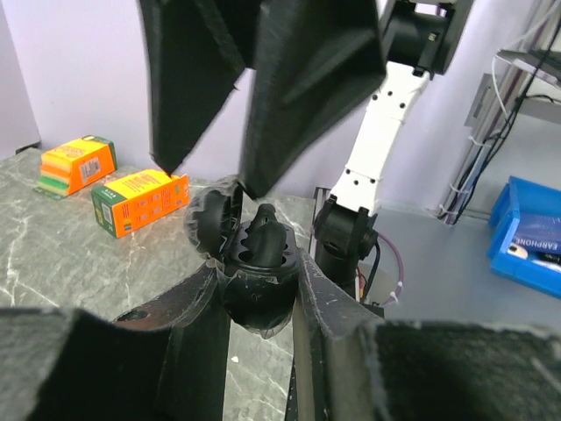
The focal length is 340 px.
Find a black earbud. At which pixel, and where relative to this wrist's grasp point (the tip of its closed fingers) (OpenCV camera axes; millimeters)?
[267, 236], offset (2, -9, -26)

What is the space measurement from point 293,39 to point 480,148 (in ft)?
2.297

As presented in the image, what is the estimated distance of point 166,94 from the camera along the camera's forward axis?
0.151 m

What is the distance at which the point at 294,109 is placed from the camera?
0.126 metres

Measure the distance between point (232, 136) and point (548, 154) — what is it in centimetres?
69.8

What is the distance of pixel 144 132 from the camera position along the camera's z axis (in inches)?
31.88

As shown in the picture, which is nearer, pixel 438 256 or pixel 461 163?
pixel 438 256

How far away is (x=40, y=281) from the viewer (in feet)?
1.643

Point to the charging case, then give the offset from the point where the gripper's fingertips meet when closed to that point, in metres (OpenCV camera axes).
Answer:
(257, 286), offset (0.000, 0.003, -0.051)

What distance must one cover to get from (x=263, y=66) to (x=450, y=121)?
27.65 inches

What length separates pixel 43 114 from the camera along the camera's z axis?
82.9 cm

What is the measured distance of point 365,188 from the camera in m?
0.460

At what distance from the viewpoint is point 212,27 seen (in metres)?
0.161

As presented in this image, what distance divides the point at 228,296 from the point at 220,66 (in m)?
0.125

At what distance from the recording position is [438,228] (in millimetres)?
740

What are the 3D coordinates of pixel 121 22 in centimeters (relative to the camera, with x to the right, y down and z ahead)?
(-31.8, -38.4, 68.4)

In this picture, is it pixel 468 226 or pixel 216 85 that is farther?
pixel 468 226

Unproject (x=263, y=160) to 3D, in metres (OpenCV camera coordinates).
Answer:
(-0.006, -0.018, 0.122)

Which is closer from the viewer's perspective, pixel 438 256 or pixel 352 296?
pixel 352 296
